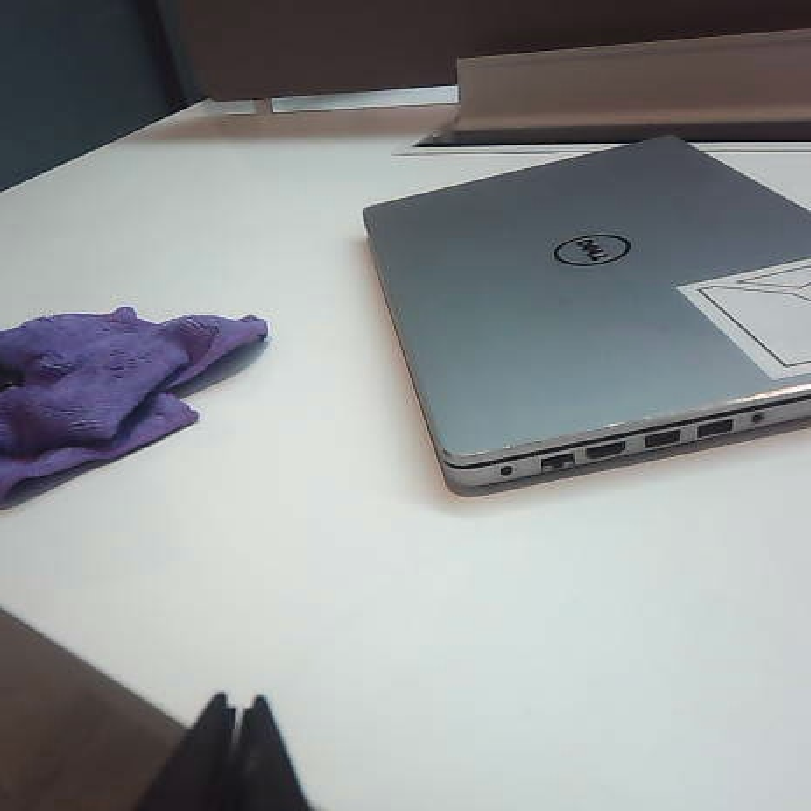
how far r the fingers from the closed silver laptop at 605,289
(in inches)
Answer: approximately 14 inches
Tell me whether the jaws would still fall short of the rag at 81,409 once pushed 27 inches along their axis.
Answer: no
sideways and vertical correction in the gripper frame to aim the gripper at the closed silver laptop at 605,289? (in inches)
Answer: 6 inches right; 3 inches down
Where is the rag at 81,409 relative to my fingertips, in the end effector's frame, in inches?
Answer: 5 inches left; 5 inches down; 11 inches forward
